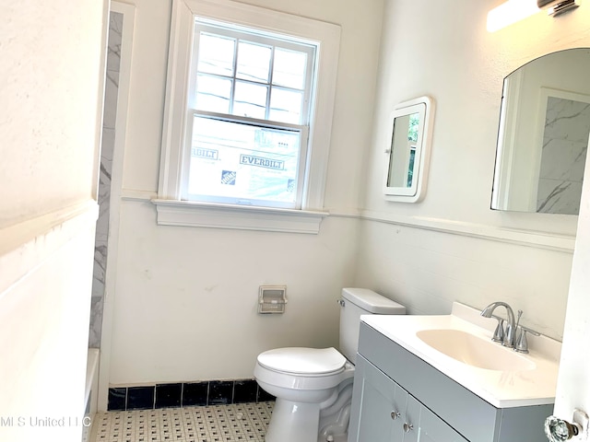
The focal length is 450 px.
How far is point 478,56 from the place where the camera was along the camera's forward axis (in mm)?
1808

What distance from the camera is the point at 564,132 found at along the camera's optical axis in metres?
1.43

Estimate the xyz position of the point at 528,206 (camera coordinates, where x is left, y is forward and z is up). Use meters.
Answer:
(-0.79, 1.52, 0.05)

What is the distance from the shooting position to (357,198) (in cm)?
267

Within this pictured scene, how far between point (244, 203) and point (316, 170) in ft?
1.47

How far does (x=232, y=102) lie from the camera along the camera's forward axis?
97.2 inches

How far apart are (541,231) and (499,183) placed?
0.82ft

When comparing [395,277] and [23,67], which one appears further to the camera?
[395,277]

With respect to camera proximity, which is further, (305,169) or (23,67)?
(305,169)

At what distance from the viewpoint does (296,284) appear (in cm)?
259

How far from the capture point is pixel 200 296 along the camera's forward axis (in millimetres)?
2438

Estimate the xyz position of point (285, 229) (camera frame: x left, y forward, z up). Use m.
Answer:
(0.05, 2.54, -0.05)

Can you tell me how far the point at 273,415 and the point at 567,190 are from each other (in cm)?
158

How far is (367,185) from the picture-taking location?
2.63 metres

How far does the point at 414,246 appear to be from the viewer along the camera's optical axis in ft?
6.99

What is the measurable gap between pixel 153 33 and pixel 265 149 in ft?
2.66

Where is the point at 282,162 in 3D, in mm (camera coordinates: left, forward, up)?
(71, 2580, 334)

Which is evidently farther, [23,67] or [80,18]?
[80,18]

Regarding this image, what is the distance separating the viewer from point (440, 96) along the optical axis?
202 cm

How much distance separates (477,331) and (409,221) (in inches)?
26.3

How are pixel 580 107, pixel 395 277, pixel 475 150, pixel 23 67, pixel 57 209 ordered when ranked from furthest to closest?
pixel 395 277, pixel 475 150, pixel 580 107, pixel 57 209, pixel 23 67

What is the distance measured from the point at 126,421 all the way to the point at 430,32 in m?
2.41

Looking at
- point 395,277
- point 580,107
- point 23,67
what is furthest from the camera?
point 395,277
